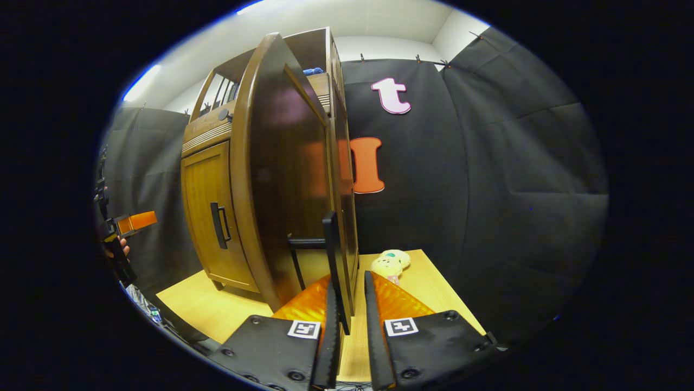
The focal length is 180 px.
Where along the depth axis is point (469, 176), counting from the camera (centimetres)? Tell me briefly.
Looks like 64.9 cm.

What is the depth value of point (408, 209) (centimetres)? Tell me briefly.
Roughly 76.5 cm from the viewpoint.

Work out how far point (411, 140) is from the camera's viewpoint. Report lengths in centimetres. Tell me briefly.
About 70.0 cm from the camera.

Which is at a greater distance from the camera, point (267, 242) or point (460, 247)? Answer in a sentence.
Point (460, 247) is further away.

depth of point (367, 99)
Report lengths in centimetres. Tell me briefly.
69.6 cm.

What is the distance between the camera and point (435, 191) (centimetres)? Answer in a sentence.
Point (435, 191) sits about 71.8 cm away.

